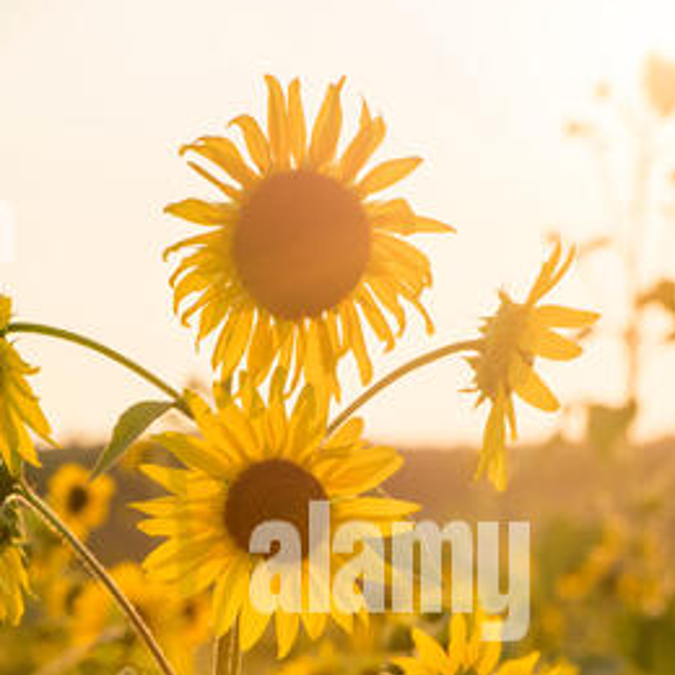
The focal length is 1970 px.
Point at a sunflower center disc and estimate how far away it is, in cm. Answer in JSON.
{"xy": [302, 245], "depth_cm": 77.9}
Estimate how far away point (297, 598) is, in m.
0.722
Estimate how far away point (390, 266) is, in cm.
78.8
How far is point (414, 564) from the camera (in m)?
0.733
